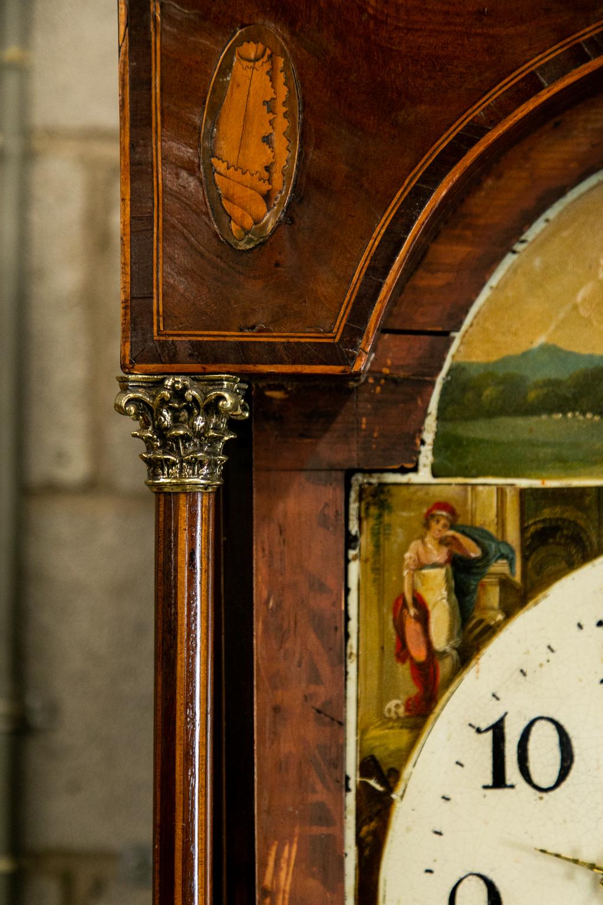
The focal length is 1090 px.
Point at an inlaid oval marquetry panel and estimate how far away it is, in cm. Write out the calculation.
Position in the image: (251, 136)
Opposite edges: (241, 248), (258, 25)
Span in pixels = sqrt((258 - 241)^2 + (248 - 25)^2) = 224 px
True span ≈ 8.0 cm
Distance = focal length * true span / span in pixels = 1090 * 8.0 / 224 = 38.9 cm
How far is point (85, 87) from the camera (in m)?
0.536
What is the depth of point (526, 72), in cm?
39.5
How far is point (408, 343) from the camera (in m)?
0.444
